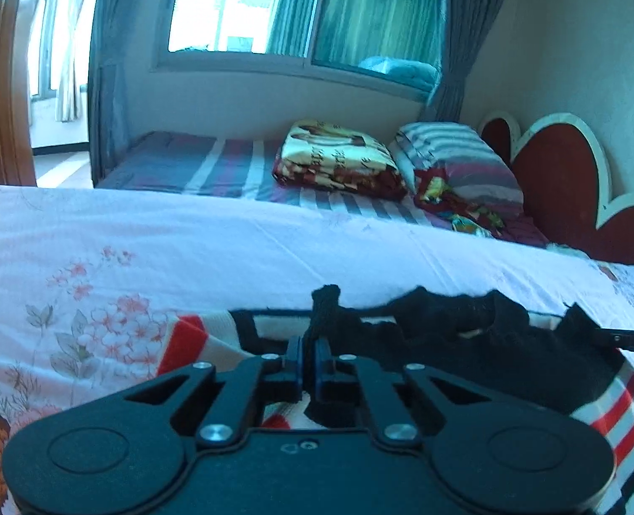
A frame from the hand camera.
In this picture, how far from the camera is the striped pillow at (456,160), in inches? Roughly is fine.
48 inches
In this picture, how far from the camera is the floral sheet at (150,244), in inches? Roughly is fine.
11 inches
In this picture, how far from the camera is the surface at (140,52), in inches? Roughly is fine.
50 inches
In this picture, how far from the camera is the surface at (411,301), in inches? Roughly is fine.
10 inches
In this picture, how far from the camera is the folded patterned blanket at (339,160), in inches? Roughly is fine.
44 inches
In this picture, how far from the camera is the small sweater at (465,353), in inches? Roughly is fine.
8 inches
